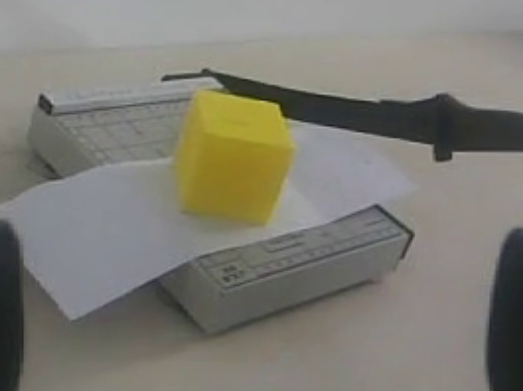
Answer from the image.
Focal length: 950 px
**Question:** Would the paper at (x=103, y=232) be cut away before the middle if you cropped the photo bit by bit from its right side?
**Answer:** No

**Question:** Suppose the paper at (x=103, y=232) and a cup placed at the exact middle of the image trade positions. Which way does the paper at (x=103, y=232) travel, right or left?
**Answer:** Right

